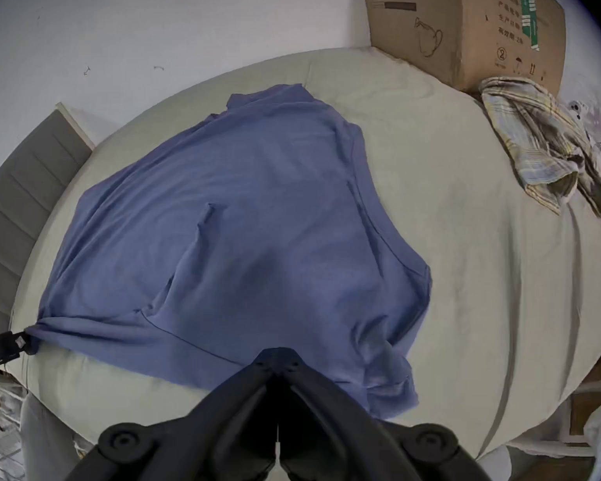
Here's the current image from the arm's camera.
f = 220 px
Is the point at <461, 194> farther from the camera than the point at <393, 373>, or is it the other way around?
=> the point at <461, 194>
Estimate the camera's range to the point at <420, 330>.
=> 14.1 centimetres
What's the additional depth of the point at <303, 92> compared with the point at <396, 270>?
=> 20.2 centimetres
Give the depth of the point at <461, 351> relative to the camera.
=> 12.5 centimetres
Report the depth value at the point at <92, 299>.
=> 20.8 centimetres
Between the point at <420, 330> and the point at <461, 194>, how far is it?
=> 16.1 centimetres
